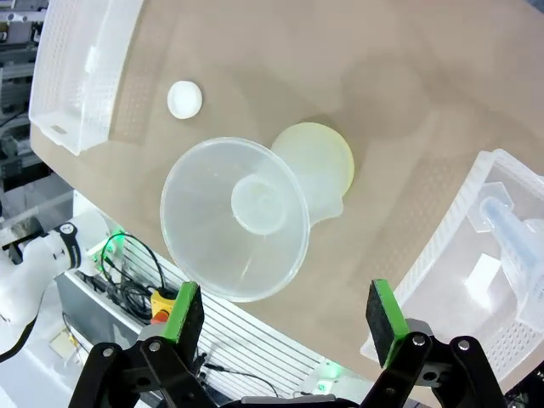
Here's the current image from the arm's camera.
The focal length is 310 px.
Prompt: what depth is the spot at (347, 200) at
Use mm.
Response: About 374 millimeters

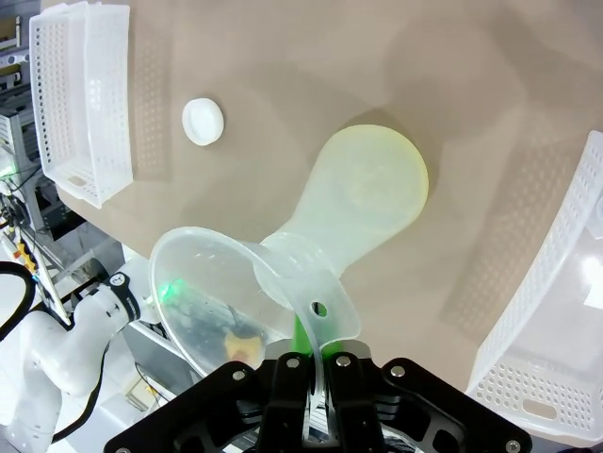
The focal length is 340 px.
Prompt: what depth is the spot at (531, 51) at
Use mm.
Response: About 197 millimeters

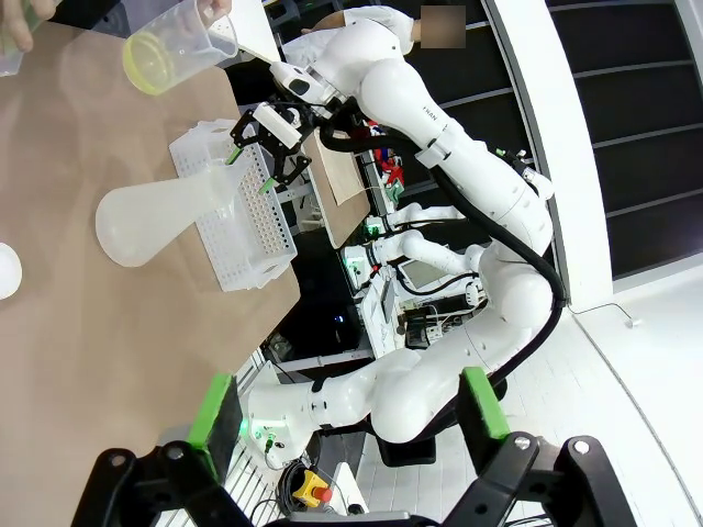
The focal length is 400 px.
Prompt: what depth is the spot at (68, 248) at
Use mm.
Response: About 363 millimeters

